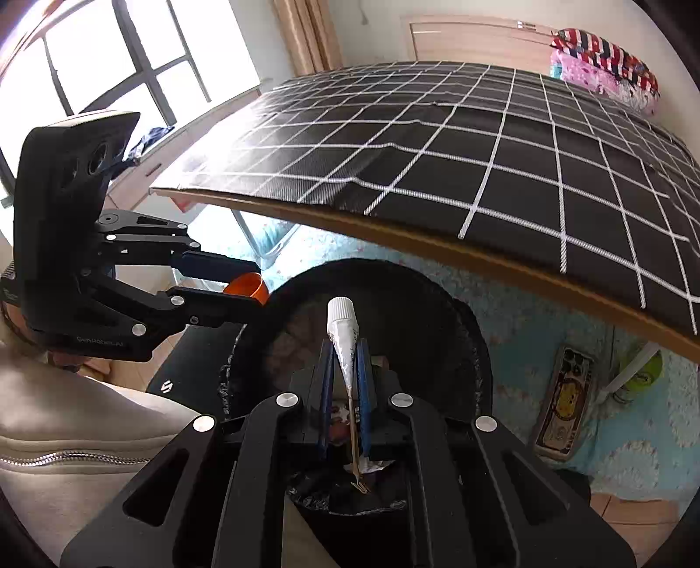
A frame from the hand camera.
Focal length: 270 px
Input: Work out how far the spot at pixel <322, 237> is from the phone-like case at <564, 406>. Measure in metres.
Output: 0.511 m
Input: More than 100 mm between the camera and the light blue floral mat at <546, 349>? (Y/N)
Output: Y
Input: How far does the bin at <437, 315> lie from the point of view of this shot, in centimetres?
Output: 20.7 cm
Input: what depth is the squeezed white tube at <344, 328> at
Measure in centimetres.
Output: 12.4 cm
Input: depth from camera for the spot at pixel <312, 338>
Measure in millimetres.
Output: 312 mm
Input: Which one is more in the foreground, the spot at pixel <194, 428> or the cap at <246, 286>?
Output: the spot at pixel <194, 428>
